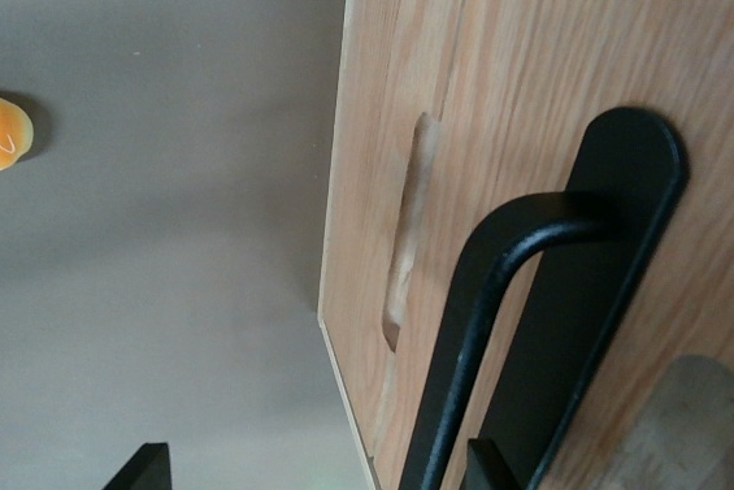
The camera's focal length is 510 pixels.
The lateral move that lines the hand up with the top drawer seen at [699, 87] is 7.7 cm right.
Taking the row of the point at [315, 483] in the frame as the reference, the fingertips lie above it.
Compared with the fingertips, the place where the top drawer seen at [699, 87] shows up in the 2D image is higher.
